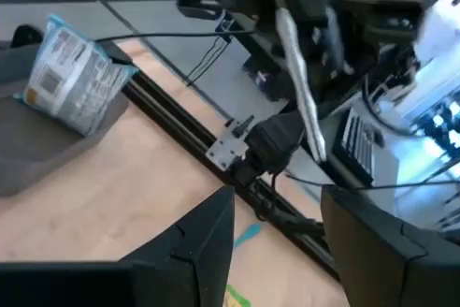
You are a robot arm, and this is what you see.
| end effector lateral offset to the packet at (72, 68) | Left 24 centimeters |
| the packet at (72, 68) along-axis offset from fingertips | 30 centimeters |
